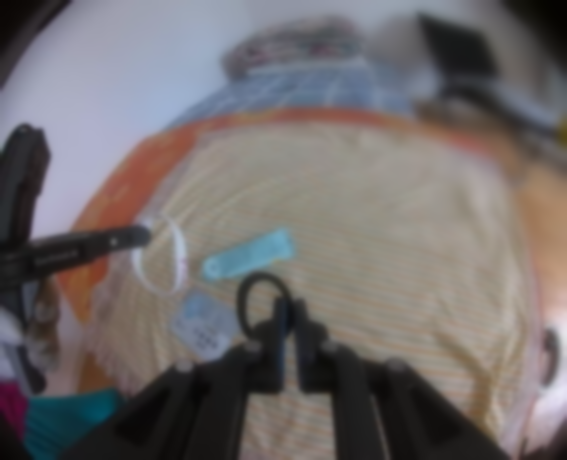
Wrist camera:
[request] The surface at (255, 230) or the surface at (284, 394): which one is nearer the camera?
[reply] The surface at (284, 394)
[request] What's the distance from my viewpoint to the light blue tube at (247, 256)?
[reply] 9.1 inches
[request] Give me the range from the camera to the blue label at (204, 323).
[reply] 8.0 inches
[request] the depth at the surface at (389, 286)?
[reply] 7.5 inches
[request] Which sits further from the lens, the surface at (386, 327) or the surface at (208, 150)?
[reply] The surface at (208, 150)
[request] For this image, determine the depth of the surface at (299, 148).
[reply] 13.1 inches
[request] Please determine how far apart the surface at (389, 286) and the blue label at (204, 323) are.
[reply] 7.4 inches
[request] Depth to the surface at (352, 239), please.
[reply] 8.9 inches
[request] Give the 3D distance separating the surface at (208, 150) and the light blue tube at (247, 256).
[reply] 11.1 inches
